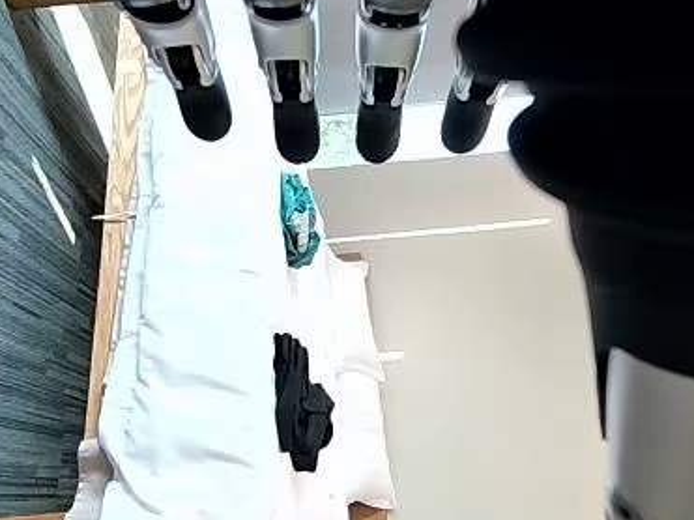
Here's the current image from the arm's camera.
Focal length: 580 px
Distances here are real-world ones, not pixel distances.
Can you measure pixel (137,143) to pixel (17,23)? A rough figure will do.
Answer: 40 cm
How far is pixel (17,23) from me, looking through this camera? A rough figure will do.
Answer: 124 cm
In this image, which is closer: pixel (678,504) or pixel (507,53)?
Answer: pixel (507,53)
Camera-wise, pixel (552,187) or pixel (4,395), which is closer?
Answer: pixel (552,187)
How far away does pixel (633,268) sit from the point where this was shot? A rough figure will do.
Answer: 7 cm
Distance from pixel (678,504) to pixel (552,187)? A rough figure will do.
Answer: 6 cm
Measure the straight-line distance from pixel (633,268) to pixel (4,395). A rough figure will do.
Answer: 124 cm
